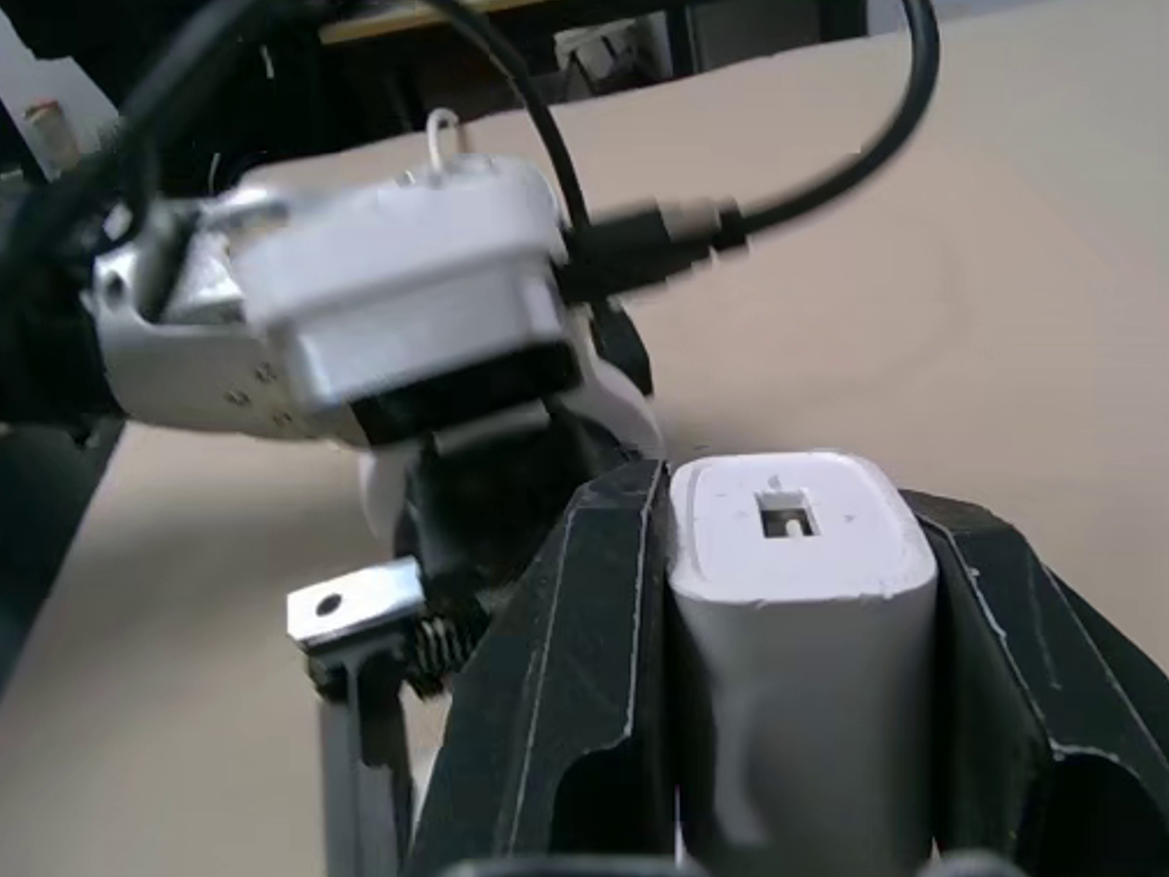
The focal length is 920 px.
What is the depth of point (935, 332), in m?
0.317
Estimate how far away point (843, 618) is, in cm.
6.9
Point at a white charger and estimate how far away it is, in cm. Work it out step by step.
Pixel: (801, 569)
Endpoints: (680, 696), (928, 696)
Size in the image = 928 − 680 = 248 px
Physical size ≈ 2.0 cm
Depth = focal length × physical size / size in the image = 920 × 2.0 / 248 = 7.4 cm
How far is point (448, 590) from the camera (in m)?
0.166
